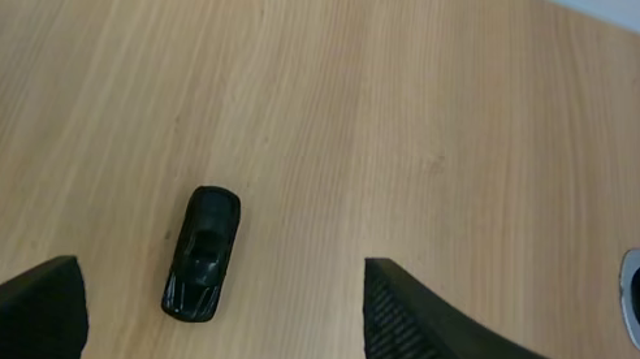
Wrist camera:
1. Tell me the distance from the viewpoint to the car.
248 millimeters
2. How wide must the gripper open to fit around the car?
27 millimeters
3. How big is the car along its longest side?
67 millimeters
